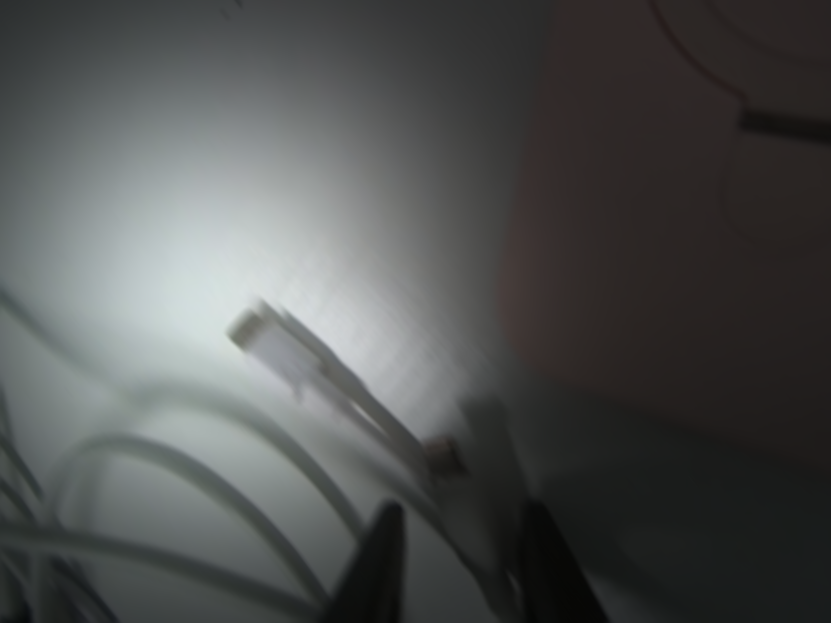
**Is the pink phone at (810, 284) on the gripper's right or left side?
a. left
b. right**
b

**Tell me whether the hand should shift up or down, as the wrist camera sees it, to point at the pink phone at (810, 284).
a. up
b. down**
a

